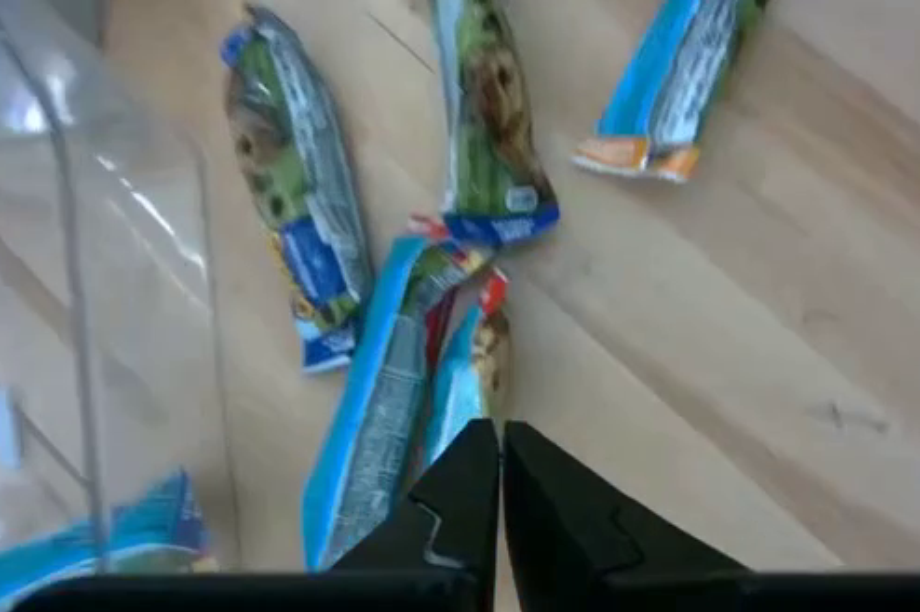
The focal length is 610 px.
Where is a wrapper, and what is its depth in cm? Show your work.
Pixel: (285, 131)
Endpoints: (254, 196), (348, 173)
Apparent size = sqrt((348 - 254)^2 + (196 - 173)^2) = 97 px
Actual size ≈ 3.4 cm
Depth = focal length * actual size / apparent size = 610 * 3.4 / 97 = 21.4 cm
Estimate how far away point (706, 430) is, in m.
0.204
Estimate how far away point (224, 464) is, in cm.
22.9
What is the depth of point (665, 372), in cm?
20.6
